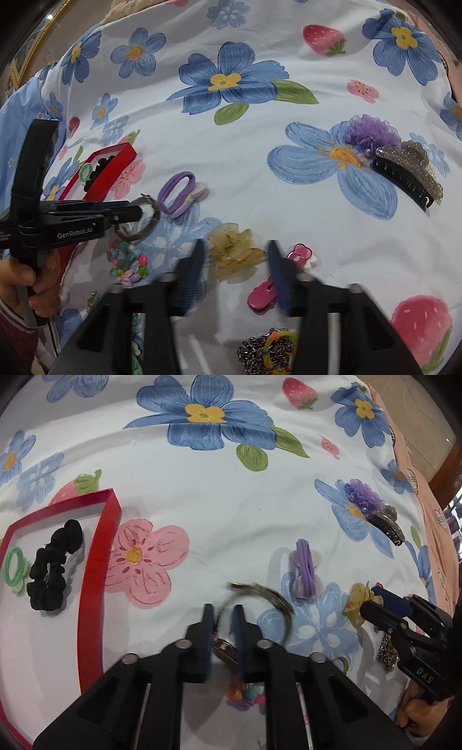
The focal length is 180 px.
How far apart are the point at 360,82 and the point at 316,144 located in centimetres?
27.5

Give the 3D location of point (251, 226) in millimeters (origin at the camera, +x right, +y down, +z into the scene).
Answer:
(14, 24, 147)

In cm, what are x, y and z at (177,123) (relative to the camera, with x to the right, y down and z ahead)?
(-10.2, -13.3, 28.8)

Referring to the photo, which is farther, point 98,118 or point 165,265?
point 98,118

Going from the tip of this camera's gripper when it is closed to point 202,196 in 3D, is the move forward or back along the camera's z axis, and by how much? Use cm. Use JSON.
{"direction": "forward", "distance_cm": 5.1}

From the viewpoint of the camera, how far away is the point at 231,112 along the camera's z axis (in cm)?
26.8

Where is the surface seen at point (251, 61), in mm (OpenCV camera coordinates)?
(40, -333, 340)

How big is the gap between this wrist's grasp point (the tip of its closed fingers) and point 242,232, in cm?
1.3

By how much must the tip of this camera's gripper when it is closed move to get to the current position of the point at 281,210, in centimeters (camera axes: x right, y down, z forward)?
(3.9, -2.6, 1.8)

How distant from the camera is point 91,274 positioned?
147 millimetres

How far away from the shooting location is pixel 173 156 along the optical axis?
23.1 cm

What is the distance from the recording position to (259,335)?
3.77 inches

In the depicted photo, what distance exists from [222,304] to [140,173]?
20.8 cm

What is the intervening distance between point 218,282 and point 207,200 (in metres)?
0.081

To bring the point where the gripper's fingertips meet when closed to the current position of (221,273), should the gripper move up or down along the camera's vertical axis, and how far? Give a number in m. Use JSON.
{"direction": "down", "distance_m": 0.021}

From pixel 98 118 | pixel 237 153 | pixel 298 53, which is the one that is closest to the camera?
pixel 237 153

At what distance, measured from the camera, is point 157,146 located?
26.3 cm

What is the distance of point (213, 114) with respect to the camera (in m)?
0.274

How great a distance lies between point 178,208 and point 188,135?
13.8 cm

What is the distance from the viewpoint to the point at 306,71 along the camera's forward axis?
0.978ft

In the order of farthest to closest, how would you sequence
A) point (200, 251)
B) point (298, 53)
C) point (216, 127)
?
point (298, 53)
point (216, 127)
point (200, 251)

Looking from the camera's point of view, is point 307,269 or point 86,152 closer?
point 307,269

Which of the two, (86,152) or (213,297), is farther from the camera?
(86,152)

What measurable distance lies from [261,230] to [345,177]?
0.094 m

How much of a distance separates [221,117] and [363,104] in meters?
0.273

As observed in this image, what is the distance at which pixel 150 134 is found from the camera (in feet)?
0.974

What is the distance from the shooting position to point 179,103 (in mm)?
323
